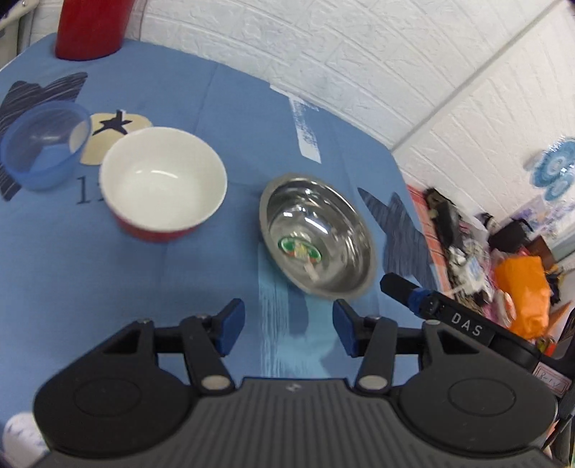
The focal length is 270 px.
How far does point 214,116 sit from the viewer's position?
13.30 inches

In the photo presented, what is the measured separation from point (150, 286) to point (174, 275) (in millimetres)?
24

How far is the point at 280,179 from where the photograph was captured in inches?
10.76

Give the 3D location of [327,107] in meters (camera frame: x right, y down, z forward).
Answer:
(0.069, -0.296, 0.550)

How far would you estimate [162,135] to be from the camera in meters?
0.209

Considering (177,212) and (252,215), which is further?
(252,215)

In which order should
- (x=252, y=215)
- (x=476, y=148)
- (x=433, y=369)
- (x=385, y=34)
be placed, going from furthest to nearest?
(x=476, y=148) → (x=385, y=34) → (x=252, y=215) → (x=433, y=369)

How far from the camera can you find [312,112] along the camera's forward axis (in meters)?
0.504

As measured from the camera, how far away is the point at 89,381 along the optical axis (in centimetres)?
4.7

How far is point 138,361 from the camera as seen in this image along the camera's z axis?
2.39 inches

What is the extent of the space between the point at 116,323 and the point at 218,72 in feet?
1.434

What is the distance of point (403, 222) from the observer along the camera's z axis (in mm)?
480

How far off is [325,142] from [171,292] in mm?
374

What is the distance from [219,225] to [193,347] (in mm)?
198

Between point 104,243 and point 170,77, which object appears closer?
point 104,243

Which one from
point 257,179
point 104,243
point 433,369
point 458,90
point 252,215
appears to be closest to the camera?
point 433,369

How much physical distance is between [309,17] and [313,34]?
3.8 cm

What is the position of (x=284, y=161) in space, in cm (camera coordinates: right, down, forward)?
(-1.8, -11.2, 37.1)

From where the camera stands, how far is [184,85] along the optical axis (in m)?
0.340

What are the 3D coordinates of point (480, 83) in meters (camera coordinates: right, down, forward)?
(0.450, -0.382, 0.458)

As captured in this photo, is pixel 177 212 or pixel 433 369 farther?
pixel 177 212

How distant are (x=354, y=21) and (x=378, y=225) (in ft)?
1.276

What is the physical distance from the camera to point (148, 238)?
7.58 inches
